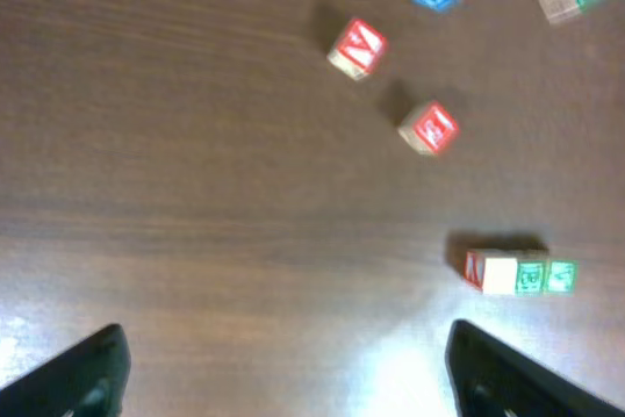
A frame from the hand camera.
For a student exercise: find the displacement, in the gripper frame, from the fingertips to the red-lettered cube at [357, 51]. 2.0 inches to the right, 2.1 inches up and 9.4 inches forward
